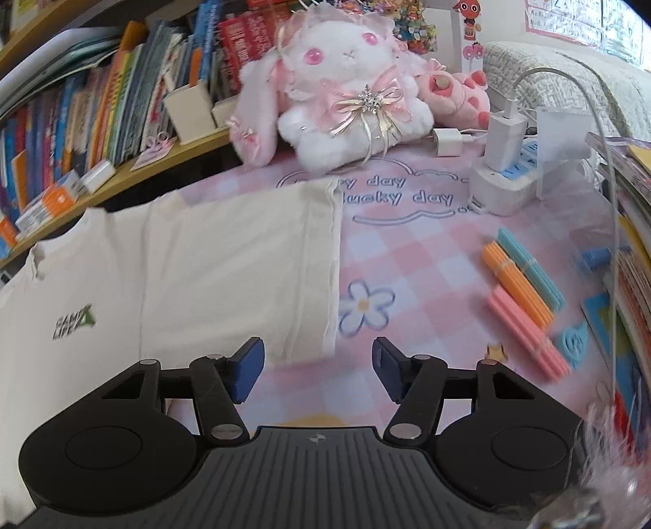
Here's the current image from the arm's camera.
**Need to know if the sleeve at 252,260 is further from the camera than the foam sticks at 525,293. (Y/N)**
Y

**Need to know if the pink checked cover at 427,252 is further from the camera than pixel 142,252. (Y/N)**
N

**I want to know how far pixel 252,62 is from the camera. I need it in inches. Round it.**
11 in

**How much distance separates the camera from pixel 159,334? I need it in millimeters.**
213 mm

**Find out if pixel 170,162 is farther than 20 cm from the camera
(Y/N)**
Y

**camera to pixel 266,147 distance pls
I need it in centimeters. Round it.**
30 cm

